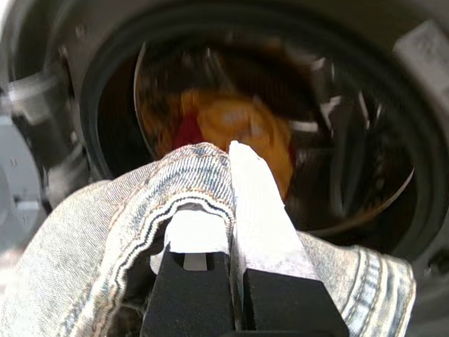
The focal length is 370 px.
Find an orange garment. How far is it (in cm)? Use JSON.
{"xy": [236, 117], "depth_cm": 78.7}
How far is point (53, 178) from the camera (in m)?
0.502
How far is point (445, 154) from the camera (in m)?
0.324
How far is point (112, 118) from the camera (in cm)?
51.3
